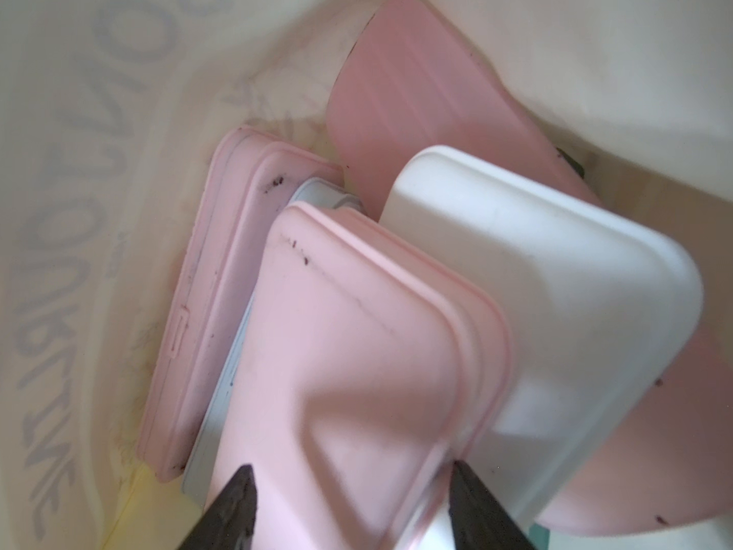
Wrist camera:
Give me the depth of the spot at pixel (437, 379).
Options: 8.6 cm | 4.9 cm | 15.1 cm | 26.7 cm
8.6 cm
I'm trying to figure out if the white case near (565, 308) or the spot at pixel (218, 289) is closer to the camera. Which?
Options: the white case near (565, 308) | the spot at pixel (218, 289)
the white case near (565, 308)
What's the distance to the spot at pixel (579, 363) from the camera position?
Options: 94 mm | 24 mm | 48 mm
94 mm
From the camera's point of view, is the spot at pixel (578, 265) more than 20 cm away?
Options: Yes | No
No
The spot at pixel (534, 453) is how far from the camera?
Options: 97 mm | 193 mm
97 mm
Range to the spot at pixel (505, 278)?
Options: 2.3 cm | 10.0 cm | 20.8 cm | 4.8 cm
10.0 cm
